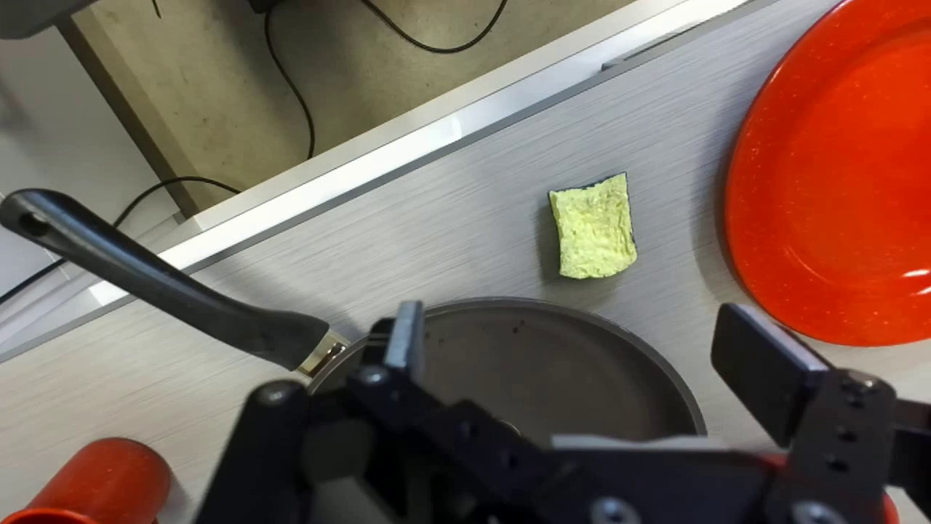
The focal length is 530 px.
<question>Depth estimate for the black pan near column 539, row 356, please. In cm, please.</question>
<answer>41.2 cm</answer>
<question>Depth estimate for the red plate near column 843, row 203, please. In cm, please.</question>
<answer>37.1 cm</answer>
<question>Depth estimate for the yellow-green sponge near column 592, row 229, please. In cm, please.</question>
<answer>36.4 cm</answer>
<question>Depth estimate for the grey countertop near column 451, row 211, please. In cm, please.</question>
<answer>37.1 cm</answer>
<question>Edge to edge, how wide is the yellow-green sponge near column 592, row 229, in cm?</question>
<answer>5.0 cm</answer>
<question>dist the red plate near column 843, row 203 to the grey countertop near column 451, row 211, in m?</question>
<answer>0.272 m</answer>
